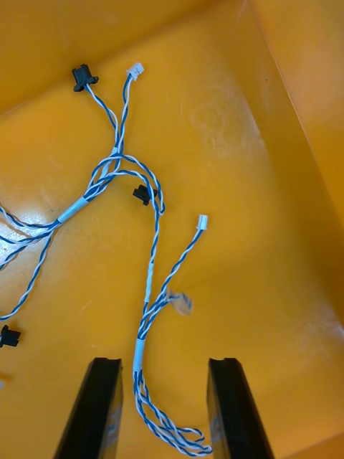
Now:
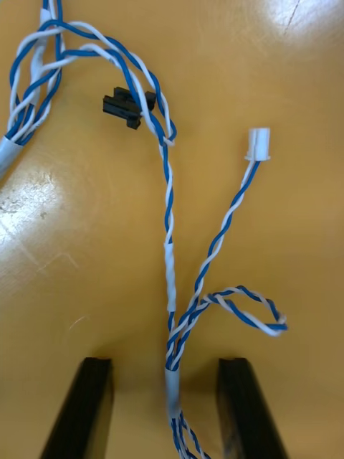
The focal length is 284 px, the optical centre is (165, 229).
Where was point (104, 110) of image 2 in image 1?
[133, 194]
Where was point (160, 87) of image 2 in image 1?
[161, 187]
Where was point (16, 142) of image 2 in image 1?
[87, 200]
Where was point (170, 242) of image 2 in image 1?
[152, 262]
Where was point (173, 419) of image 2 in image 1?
[136, 372]
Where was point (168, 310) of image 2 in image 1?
[145, 301]
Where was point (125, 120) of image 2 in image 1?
[142, 201]
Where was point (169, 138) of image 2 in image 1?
[161, 211]
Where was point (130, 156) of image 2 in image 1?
[140, 216]
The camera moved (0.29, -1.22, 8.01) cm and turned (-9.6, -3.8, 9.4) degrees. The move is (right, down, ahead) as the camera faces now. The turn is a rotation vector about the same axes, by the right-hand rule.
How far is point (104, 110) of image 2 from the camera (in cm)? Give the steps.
Same point in image 1: (133, 194)
Lens distortion: small
Without the rotation = (133, 194) rotated by (9.6, 3.8, -9.4) degrees = (142, 149)
Shift in y = 149 - 110 = 39 px
Pixels from centre = 149 - 229 = -80 px
Depth = (focal length * move down - pixels from centre * move ahead) / shift = (284 * (-1.22) - (-80) * 8.01) / 39 = (-346.48 - (-640.8)) / 39 = 294.32 / 39 = 7.5 cm
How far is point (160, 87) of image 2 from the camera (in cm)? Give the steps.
Same point in image 1: (161, 187)
Lens distortion: small
Without the rotation = (161, 187) rotated by (9.6, 3.8, -9.4) degrees = (169, 137)
Shift in y = 137 - 87 = 50 px
Pixels from centre = 137 - 229 = -92 px
Depth = (focal length * move down - pixels from centre * move ahead) / shift = (284 * (-1.22) - (-92) * 8.01) / 50 = (-346.48 - (-736.92)) / 50 = 390.44 / 50 = 7.8 cm
